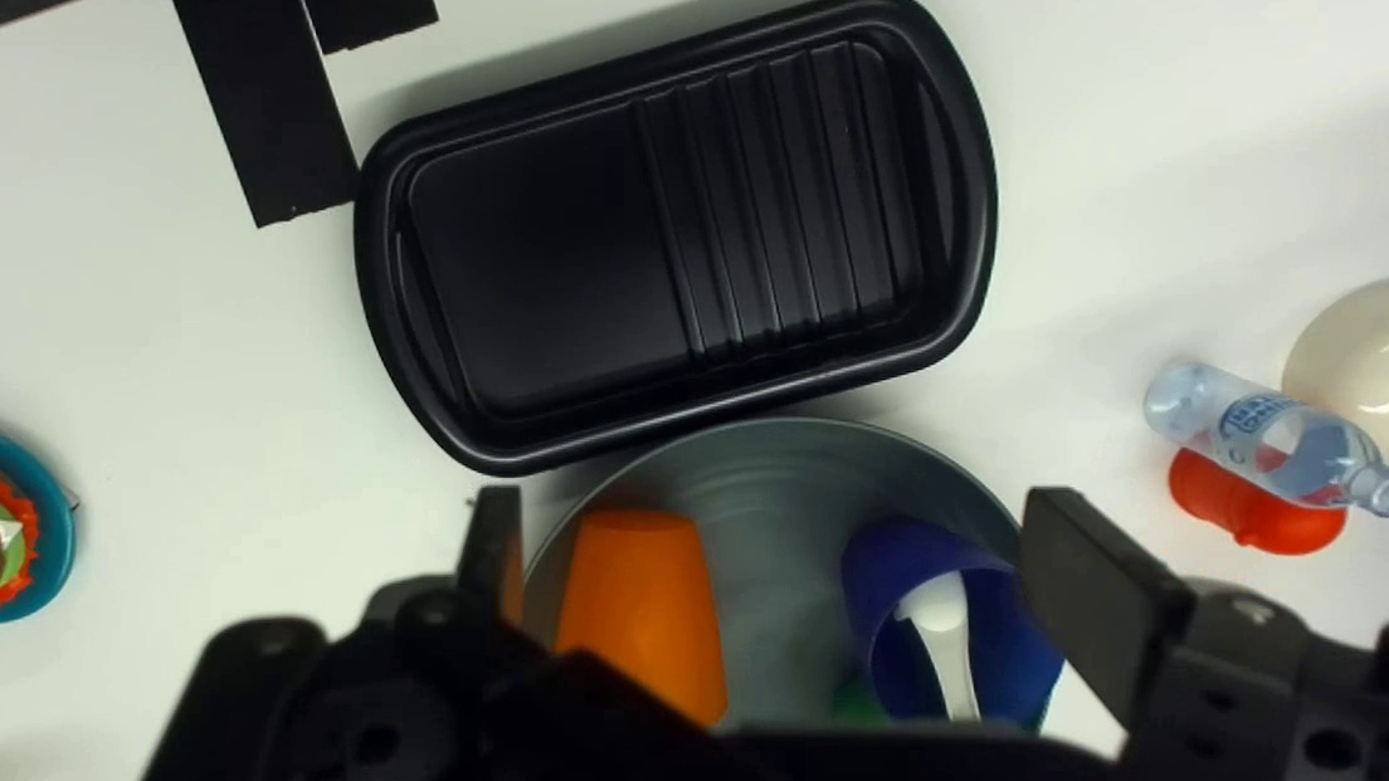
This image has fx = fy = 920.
The black tray is roughly 15.2 centimetres across.
Judging by eye, the orange cup @ [646, 613] is 37.3 centimetres from the camera.
Along the camera's viewing axis, the blue cup @ [892, 574] is 37.1 centimetres out.
The range from the camera to the black tray is 39.3 centimetres.
The true length of the black tray, not its pixel size, is 25.5 centimetres.
distance from the blue cup @ [892, 574] to the orange cup @ [646, 613] is roughly 10.0 centimetres
